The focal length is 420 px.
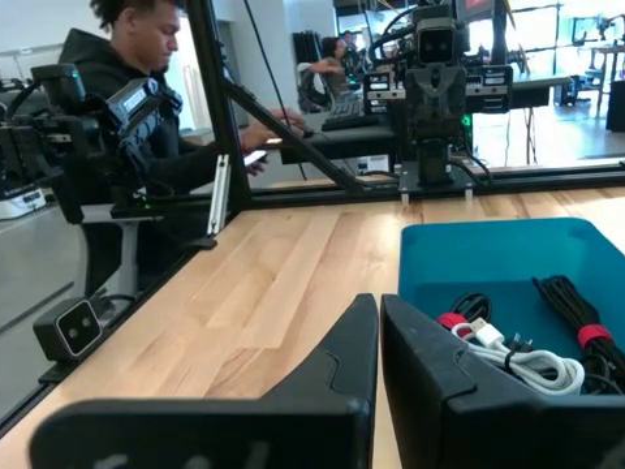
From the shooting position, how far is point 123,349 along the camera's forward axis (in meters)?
0.432

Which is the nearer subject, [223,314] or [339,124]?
[223,314]

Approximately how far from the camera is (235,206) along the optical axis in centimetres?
80.0

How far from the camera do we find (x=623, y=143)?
3226mm

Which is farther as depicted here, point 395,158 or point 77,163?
point 395,158

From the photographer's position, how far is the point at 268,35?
4385mm

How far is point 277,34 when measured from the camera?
4360 mm

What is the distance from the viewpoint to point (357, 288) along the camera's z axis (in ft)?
1.559

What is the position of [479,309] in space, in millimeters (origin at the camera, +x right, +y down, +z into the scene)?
(152, 68, 372)

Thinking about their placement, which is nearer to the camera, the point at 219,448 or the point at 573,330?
the point at 219,448

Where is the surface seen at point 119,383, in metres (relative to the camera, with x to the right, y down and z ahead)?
(-0.169, 0.131, 0.382)

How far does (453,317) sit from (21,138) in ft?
2.185

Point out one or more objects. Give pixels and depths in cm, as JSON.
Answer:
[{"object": "person", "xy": [142, 78], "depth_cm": 92.0}]

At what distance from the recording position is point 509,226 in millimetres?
418

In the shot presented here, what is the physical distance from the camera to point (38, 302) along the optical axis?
2367 millimetres

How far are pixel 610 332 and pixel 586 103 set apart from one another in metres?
5.201

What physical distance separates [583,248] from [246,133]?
2.024 feet

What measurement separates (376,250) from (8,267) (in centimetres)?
318.1
